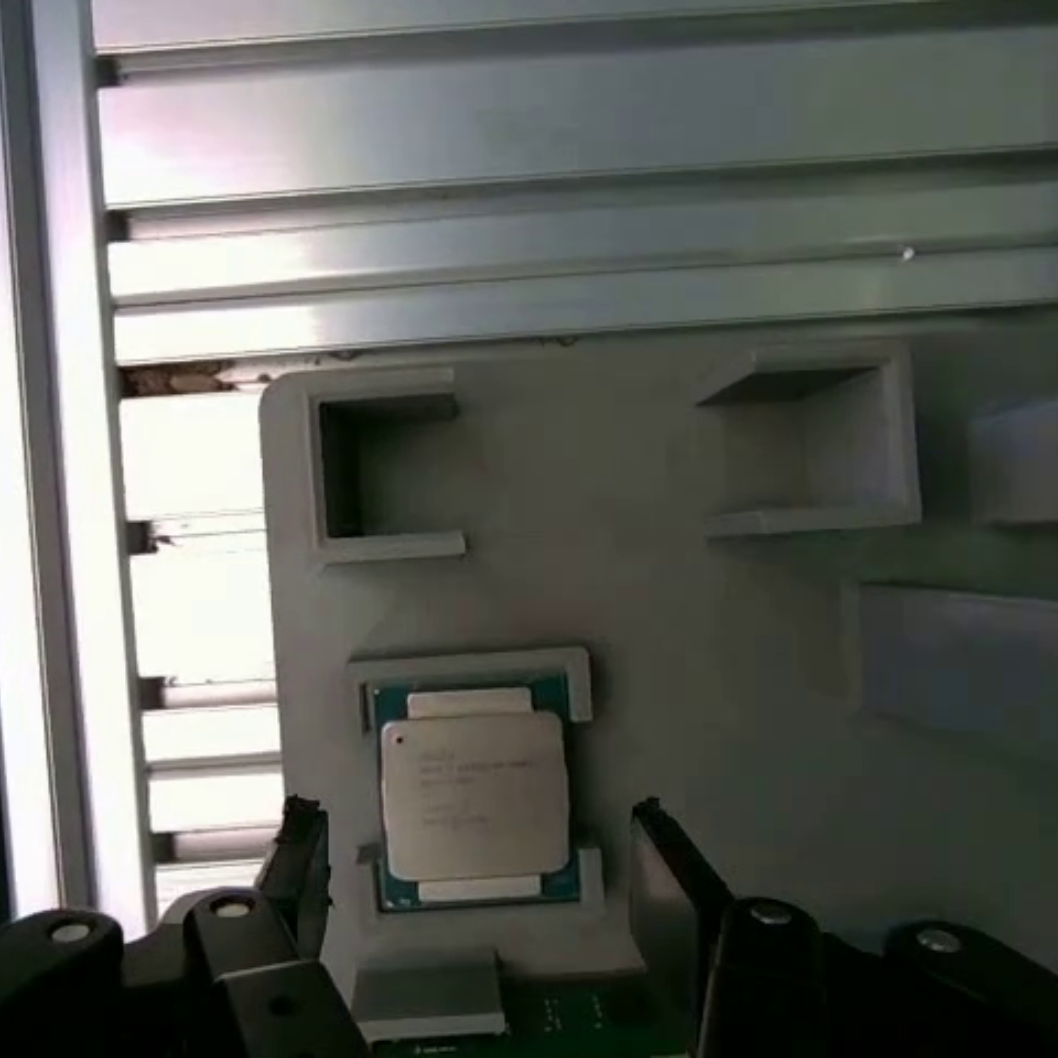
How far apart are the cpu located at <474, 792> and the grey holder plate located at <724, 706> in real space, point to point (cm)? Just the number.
6.7
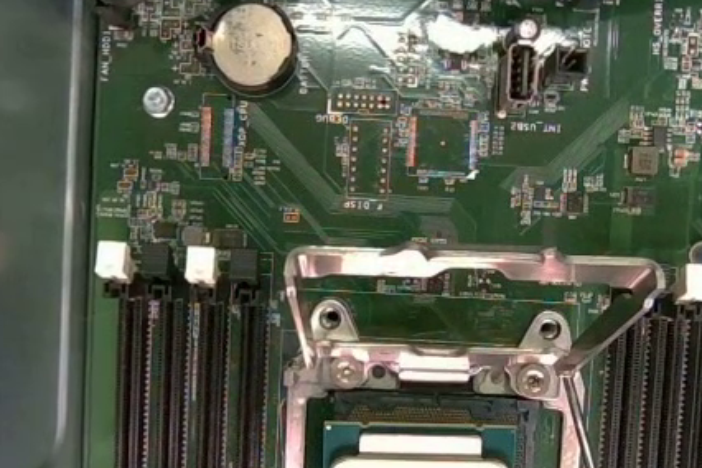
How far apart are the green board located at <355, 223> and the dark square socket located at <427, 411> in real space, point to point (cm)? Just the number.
5.1
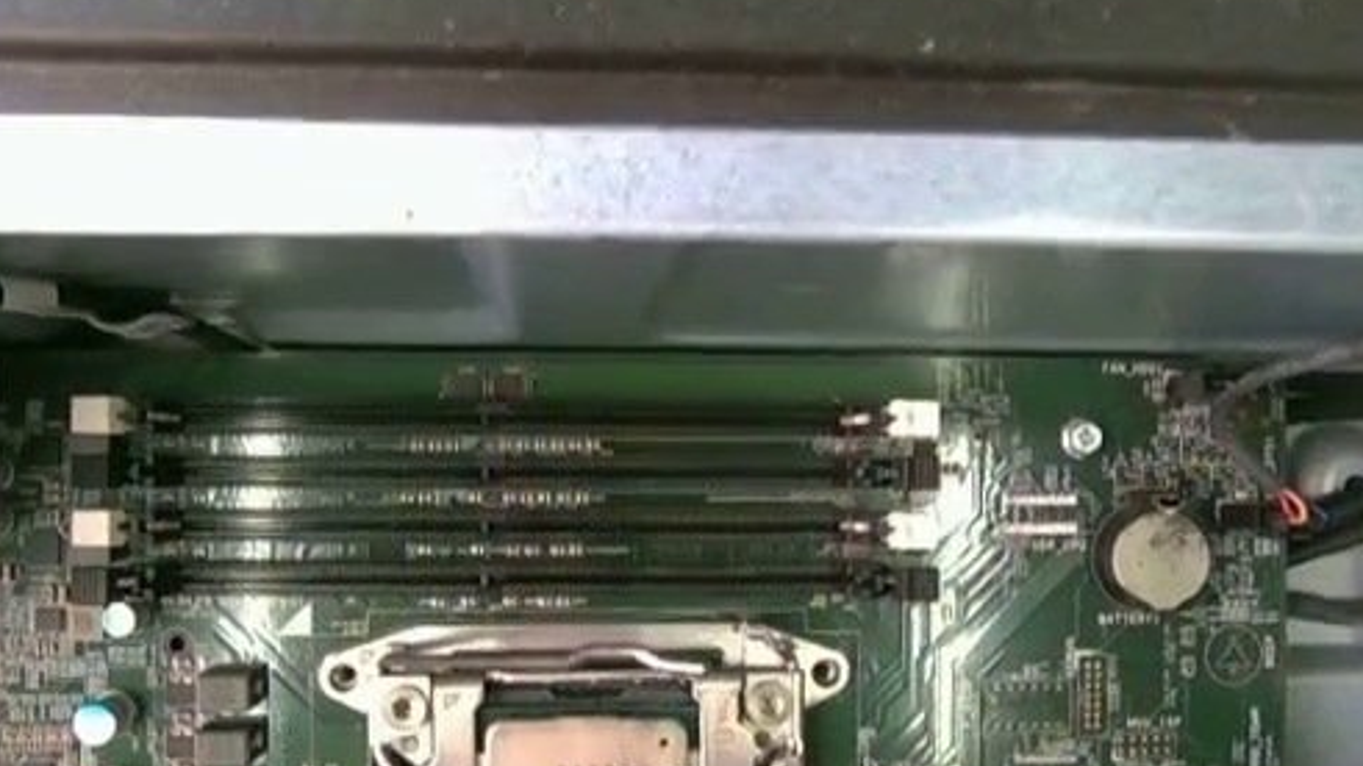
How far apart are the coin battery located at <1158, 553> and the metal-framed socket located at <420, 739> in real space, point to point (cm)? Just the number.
15.1
